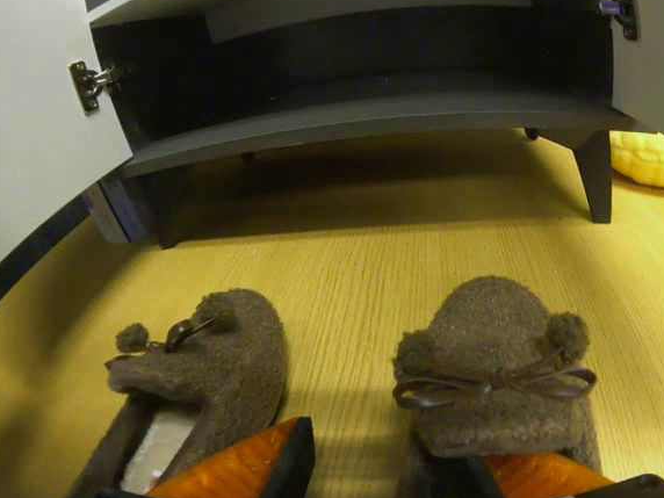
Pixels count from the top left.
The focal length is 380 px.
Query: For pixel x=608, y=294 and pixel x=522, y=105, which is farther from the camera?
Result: Pixel x=522, y=105
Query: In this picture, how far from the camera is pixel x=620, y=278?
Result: About 21.4 cm
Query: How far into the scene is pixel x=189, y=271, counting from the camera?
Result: About 34.3 cm
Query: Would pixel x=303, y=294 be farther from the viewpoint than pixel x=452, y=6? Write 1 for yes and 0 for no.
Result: 0
